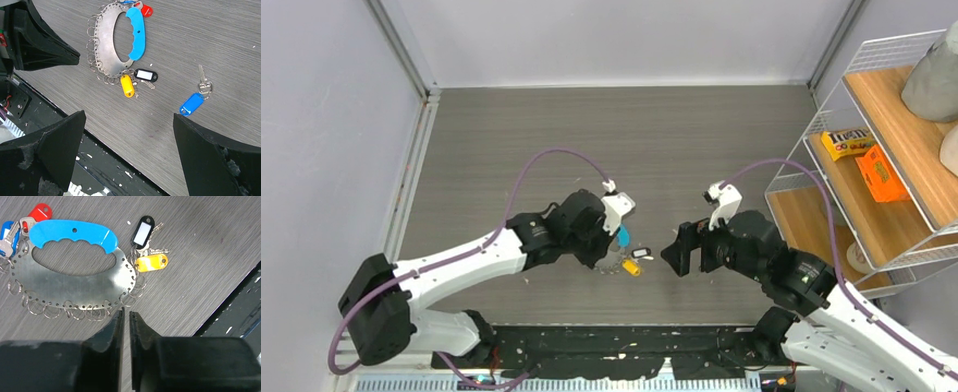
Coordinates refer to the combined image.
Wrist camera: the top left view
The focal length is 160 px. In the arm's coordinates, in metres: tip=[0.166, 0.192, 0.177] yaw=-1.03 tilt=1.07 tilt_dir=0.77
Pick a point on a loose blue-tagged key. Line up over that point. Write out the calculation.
Loose blue-tagged key: pixel (191, 104)
Where the gripper would land: (162, 119)
Offset right in the picture ≈ 0.053 m
Offset up in the picture ≈ 0.026 m
Picture right, in the arm's axes = (cos(yaw), sin(yaw)) = (cos(-1.03), sin(-1.03)) = (0.515, -0.857)
Picture up, in the arm's axes = (-sin(yaw), cos(yaw)) = (0.857, 0.515)
Move = offset right × picture right + offset up × picture up = 0.053 × (0.515, -0.857) + 0.026 × (0.857, 0.515) = (0.050, -0.032) m
Goal = tip + move = (0.166, 0.192) + (0.050, -0.032) = (0.216, 0.160) m
Distance to move = √(0.050² + (-0.032)²) = 0.059 m
Already lined up (within 0.02 m)? 0.059 ≥ 0.02, so no
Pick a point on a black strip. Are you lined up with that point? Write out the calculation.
Black strip: pixel (102, 164)
Where the gripper would land: (162, 119)
Offset right in the picture ≈ -0.126 m
Offset up in the picture ≈ -0.092 m
Picture right, in the arm's axes = (cos(yaw), sin(yaw)) = (cos(-1.03), sin(-1.03)) = (0.515, -0.857)
Picture up, in the arm's axes = (-sin(yaw), cos(yaw)) = (0.857, 0.515)
Move = offset right × picture right + offset up × picture up = -0.126 × (0.515, -0.857) + (-0.092) × (0.857, 0.515) = (-0.144, 0.061) m
Goal = tip + move = (0.166, 0.192) + (-0.144, 0.061) = (0.022, 0.253) m
Distance to move = √((-0.144)² + 0.061²) = 0.156 m
Lined up (within 0.02 m)? 0.156 ≥ 0.02, so no
